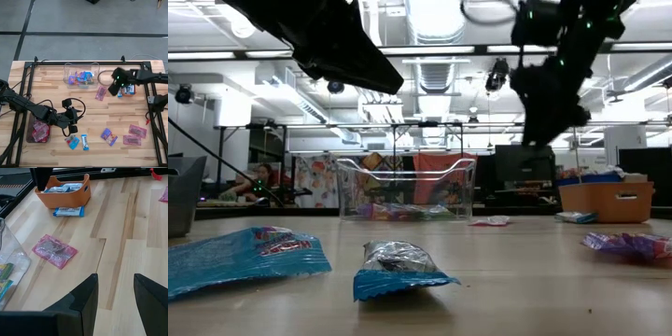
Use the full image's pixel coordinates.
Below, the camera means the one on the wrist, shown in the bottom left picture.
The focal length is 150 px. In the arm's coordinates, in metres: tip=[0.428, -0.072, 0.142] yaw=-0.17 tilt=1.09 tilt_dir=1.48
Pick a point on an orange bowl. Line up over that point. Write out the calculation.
Orange bowl: pixel (64, 196)
Spot straight below the gripper: (125, 333)
Error right in the picture ≈ -0.127 m
Error up in the picture ≈ 0.323 m
Picture right, in the arm's axes = (cos(yaw), sin(yaw)) = (cos(-0.17), sin(-0.17)) = (0.986, -0.169)
Picture up, in the arm's axes = (-sin(yaw), cos(yaw)) = (0.169, 0.986)
Move = error right · picture right + error up · picture up = -0.127 · (0.986, -0.169) + 0.323 · (0.169, 0.986) = (-0.071, 0.340) m
Goal = tip + move = (0.428, -0.072) + (-0.071, 0.340) = (0.357, 0.268) m
Length of the move = √((-0.071)² + 0.340²) = 0.347 m
Lined up to begin with (within 0.02 m)? 0.347 ≥ 0.02, so no
